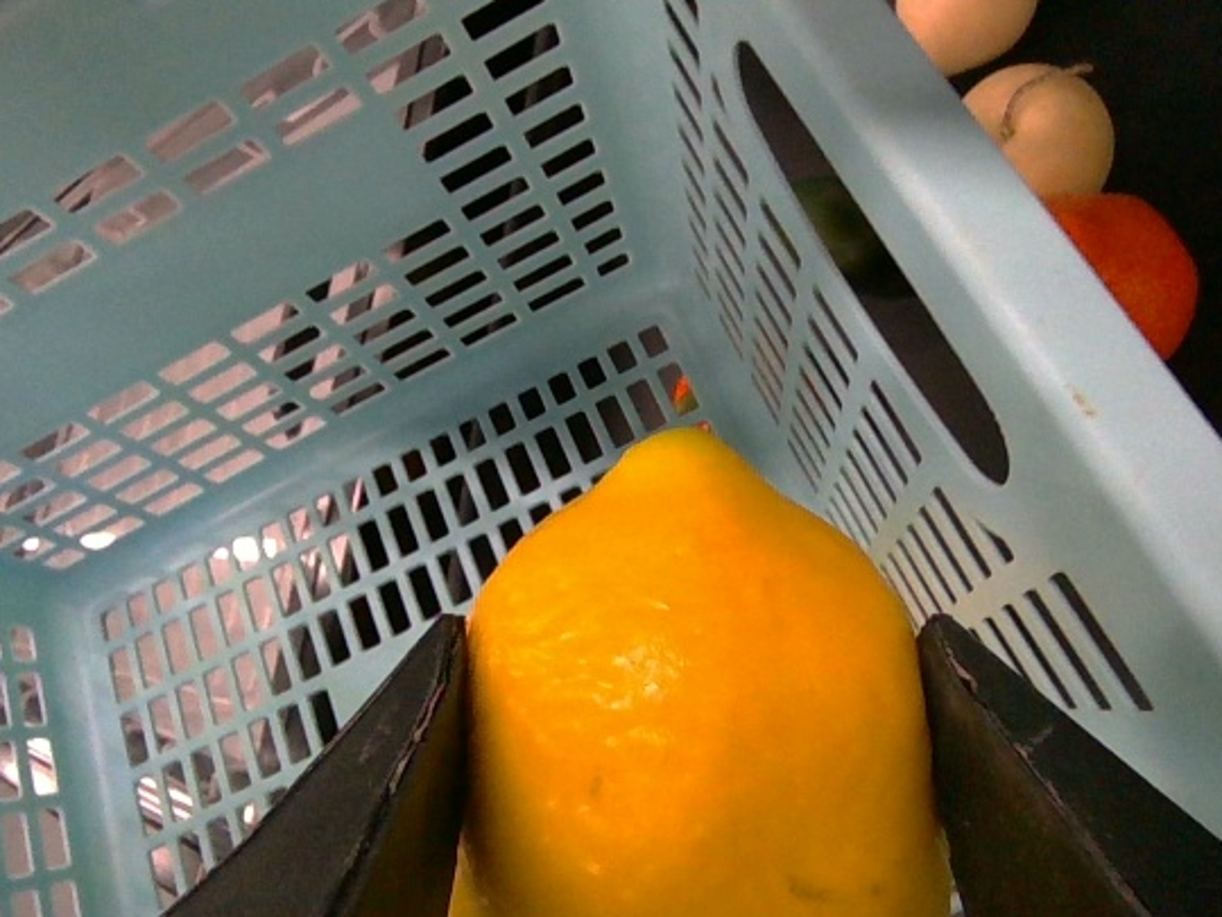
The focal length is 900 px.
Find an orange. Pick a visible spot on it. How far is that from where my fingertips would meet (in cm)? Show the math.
Where the fingertips would meet: at (685, 651), depth ≈ 10.0 cm
Orange: at (702, 773), depth ≈ 7.8 cm
Forward = object depth - fingertip depth = 7.8 - 10.0 = -2.2 cm
Right of the fingertips ≈ 0.0 cm
Down from the fingertips ≈ 0.6 cm
Distance = √(forward² + right² + down²) = √((-2.2)² + 0.0² + 0.6²) = 2.3 cm
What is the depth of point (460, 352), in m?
0.37
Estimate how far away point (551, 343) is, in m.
0.38
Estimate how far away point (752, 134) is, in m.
0.21
